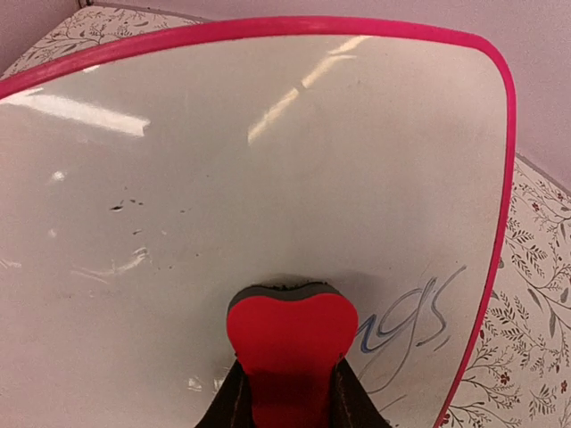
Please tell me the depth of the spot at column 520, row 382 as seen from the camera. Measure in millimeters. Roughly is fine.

234

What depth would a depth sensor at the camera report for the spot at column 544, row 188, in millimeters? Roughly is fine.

360

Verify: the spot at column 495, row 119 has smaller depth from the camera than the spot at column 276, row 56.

no

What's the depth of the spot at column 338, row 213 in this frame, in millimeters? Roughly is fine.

95

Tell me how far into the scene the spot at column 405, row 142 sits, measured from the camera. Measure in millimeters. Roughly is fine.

92

